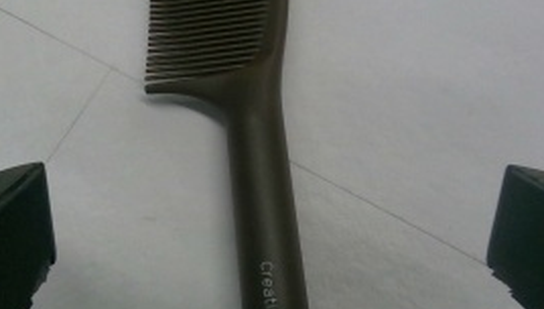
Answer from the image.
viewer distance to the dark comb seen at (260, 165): 135 millimeters
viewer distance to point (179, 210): 143 millimeters
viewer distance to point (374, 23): 165 millimeters
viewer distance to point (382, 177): 150 millimeters
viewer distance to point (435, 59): 163 millimeters
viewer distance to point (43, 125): 147 millimeters
